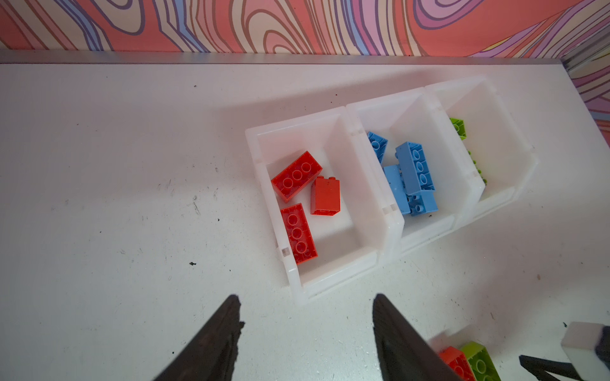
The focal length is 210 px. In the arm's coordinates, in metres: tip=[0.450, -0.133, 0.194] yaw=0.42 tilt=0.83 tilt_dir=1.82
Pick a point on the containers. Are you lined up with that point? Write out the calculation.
Containers: pixel (369, 197)
Going straight down, the gripper lands at: (277, 284)
Error right in the picture ≈ 0.093 m
Error up in the picture ≈ 0.086 m
Picture right, in the arm's axes = (cos(yaw), sin(yaw)) = (cos(0.42), sin(0.42)) = (0.913, 0.408)
Picture up, in the arm's axes = (-sin(yaw), cos(yaw)) = (-0.408, 0.913)
Move = error right × picture right + error up × picture up = 0.093 × (0.913, 0.408) + 0.086 × (-0.408, 0.913) = (0.050, 0.116) m
Target = tip + move = (0.450, -0.133) + (0.050, 0.116) = (0.500, -0.017) m
Distance to move = √(0.050² + 0.116²) = 0.126 m
Lined up (within 0.02 m)? 0.126 ≥ 0.02, so no
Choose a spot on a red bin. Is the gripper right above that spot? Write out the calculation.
Red bin: pixel (297, 132)
Going straight down, the gripper lands at: (277, 284)
Error right in the picture ≈ 0.012 m
Error up in the picture ≈ 0.155 m
Picture right, in the arm's axes = (cos(yaw), sin(yaw)) = (cos(0.42), sin(0.42)) = (0.913, 0.408)
Picture up, in the arm's axes = (-sin(yaw), cos(yaw)) = (-0.408, 0.913)
Move = error right × picture right + error up × picture up = 0.012 × (0.913, 0.408) + 0.155 × (-0.408, 0.913) = (-0.052, 0.146) m
Target = tip + move = (0.450, -0.133) + (-0.052, 0.146) = (0.398, 0.013) m
Distance to move = √((-0.052)² + 0.146²) = 0.155 m
Lined up (within 0.02 m)? 0.155 ≥ 0.02, so no
